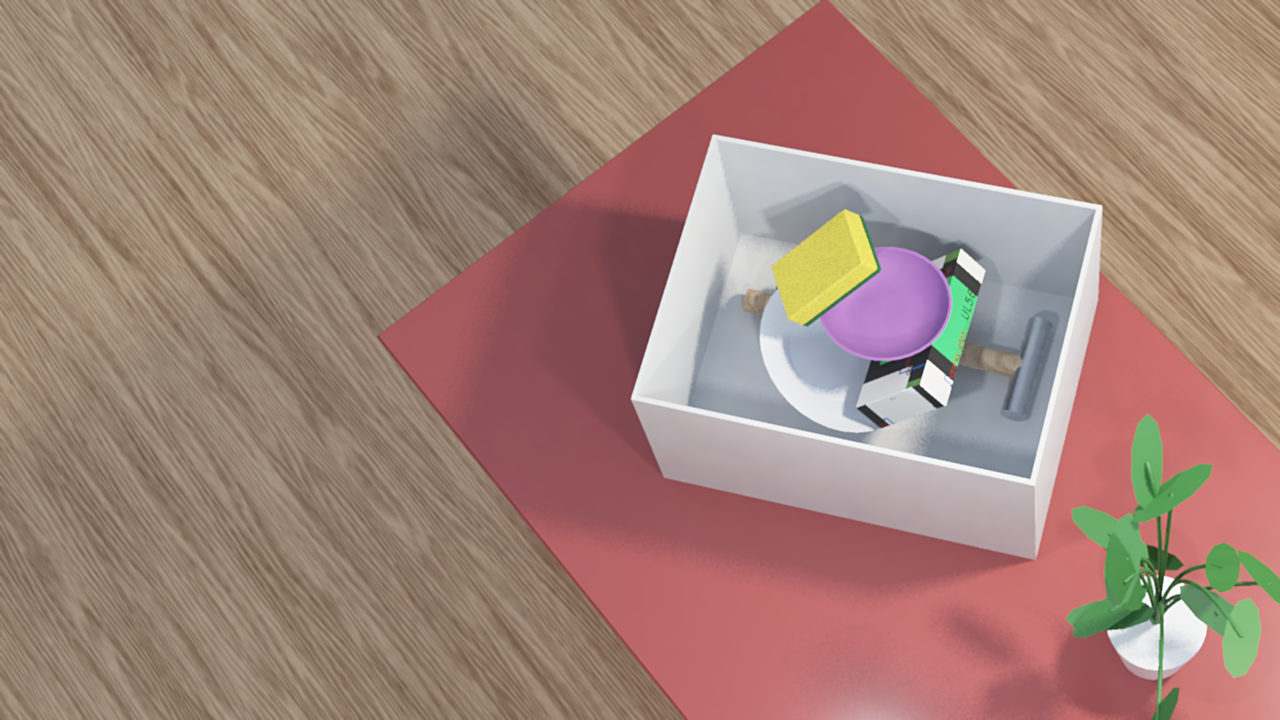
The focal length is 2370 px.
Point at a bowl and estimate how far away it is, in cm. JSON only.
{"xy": [892, 309], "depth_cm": 242.9}
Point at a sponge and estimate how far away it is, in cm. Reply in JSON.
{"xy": [826, 268], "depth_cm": 237.5}
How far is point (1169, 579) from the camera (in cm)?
230.6
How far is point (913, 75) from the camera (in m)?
3.511
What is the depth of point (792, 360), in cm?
246.1
